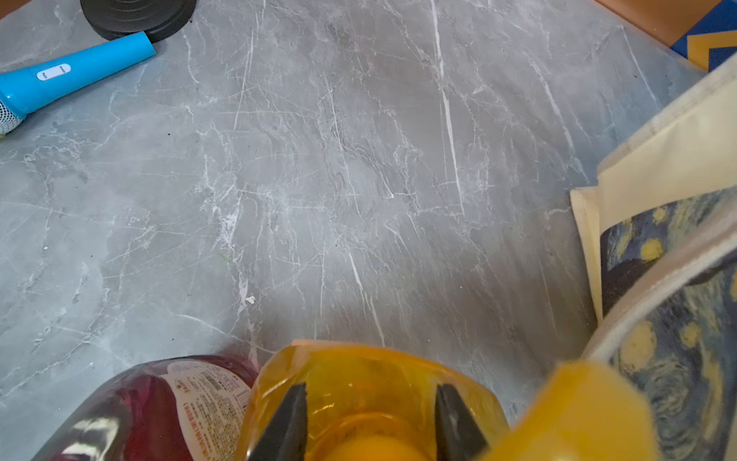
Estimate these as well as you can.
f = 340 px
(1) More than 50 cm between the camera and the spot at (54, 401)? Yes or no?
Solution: No
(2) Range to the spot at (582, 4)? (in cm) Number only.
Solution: 41.2
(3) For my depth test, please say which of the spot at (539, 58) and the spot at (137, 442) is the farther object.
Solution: spot at (539, 58)
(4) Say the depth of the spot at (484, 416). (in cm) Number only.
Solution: 18.3
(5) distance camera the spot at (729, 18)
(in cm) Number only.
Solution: 36.9
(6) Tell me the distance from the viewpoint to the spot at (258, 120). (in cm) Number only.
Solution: 34.5
